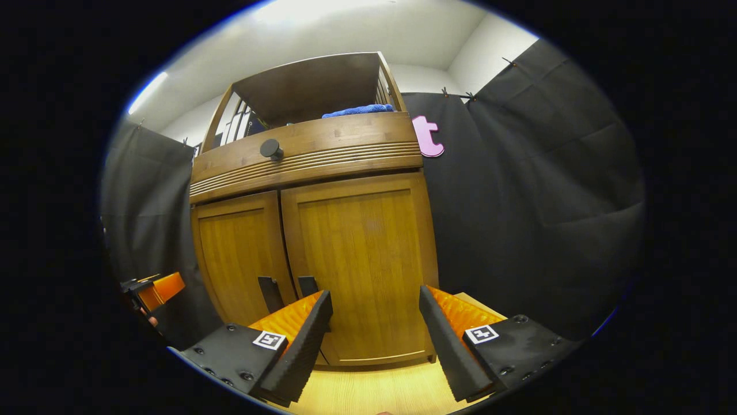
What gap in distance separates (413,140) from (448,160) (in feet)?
2.706

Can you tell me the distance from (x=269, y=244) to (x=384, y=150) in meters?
0.288

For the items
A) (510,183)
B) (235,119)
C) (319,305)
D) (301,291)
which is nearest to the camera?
(319,305)

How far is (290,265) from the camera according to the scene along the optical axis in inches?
11.78

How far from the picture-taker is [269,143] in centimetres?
28.3

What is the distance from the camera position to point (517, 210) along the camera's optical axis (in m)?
0.791

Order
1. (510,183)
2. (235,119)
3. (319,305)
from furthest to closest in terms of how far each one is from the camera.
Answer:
(510,183), (235,119), (319,305)

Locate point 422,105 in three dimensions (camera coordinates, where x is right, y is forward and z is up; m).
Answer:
(0.377, 1.071, 0.856)

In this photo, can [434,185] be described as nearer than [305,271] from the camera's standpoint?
No

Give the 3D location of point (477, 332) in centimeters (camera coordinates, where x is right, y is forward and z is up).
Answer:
(5.4, 6.2, -6.9)

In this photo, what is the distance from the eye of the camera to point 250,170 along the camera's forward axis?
11.99 inches

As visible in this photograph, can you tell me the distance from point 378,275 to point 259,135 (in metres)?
0.407

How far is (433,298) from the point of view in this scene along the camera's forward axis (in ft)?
0.394

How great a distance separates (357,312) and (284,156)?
1.203ft

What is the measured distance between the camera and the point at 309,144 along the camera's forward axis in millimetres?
320

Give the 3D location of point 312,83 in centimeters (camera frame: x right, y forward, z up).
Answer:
(-23.0, 54.6, 58.9)

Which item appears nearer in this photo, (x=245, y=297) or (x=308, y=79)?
(x=245, y=297)

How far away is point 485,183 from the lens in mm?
997

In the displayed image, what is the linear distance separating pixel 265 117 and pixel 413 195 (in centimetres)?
87.0

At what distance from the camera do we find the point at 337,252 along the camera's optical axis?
30.9 centimetres

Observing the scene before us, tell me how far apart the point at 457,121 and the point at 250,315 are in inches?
59.27

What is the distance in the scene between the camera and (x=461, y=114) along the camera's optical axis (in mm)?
1038

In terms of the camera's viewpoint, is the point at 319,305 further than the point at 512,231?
No
